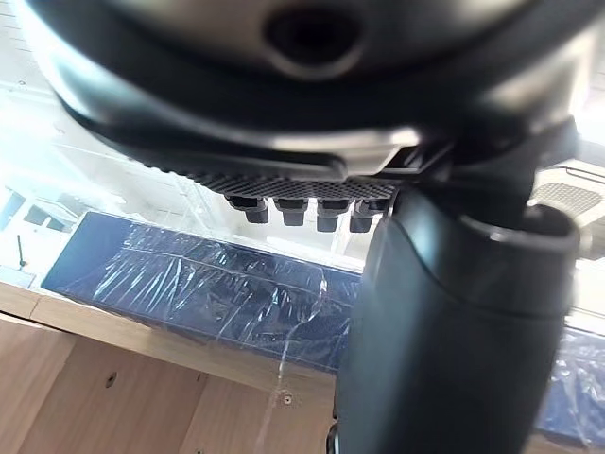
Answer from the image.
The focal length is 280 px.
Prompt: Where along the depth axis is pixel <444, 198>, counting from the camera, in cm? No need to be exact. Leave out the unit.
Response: 5

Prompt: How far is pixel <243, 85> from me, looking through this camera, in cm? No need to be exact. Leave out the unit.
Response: 4

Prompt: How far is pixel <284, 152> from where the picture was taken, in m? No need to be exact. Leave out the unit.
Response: 0.05

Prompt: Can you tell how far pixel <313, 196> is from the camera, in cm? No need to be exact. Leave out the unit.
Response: 8

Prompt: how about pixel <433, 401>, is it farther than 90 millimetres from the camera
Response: Nope.

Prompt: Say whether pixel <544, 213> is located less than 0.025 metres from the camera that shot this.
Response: Nope.

